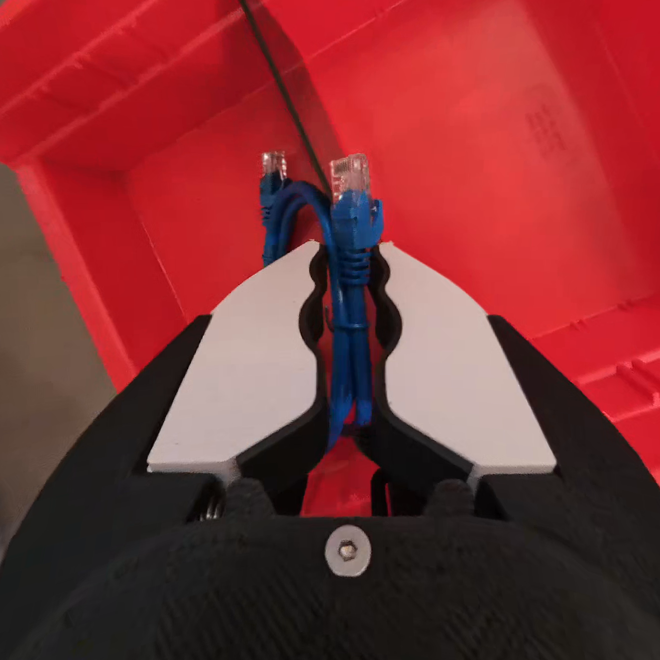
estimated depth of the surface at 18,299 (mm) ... 282
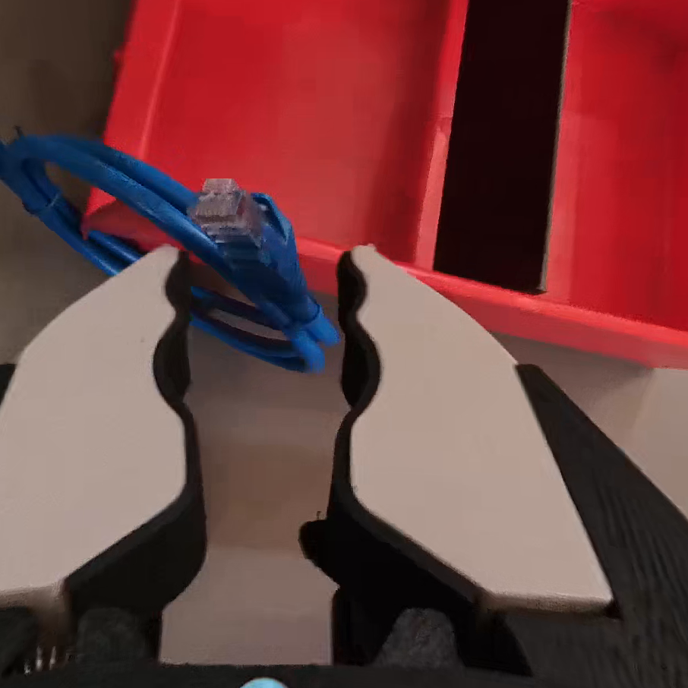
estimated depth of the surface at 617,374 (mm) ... 324
